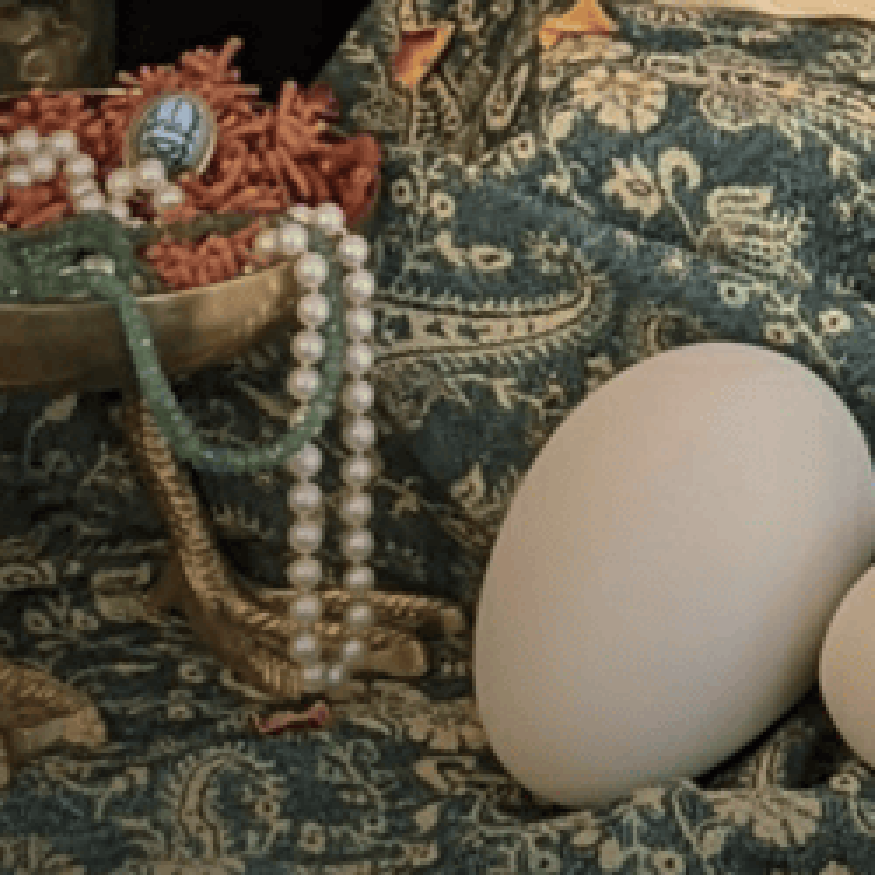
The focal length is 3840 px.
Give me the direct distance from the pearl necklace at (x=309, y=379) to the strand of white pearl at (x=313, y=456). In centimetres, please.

2.5 cm.

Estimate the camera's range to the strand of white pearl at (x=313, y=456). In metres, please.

1.019 m.

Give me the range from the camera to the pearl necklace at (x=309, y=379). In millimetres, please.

1004 mm.

